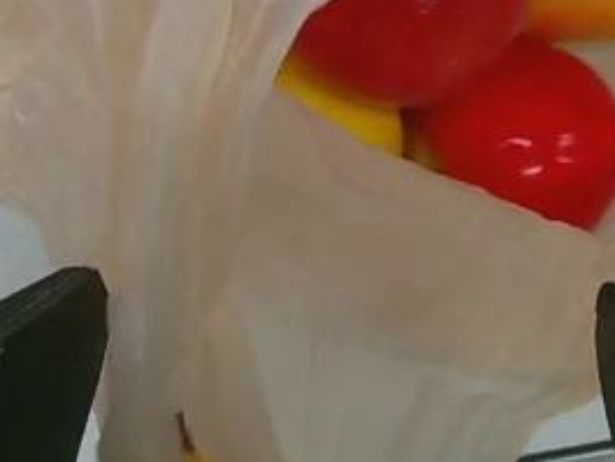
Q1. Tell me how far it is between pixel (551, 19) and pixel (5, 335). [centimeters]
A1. roughly 24.1 cm

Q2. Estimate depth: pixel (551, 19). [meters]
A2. roughly 0.307 m

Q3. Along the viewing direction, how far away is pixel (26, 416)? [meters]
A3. roughly 0.124 m

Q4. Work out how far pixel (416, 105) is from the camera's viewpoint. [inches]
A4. roughly 11.8 in

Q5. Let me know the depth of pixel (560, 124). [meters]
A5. roughly 0.288 m

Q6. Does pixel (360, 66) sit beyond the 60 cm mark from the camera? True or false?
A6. false

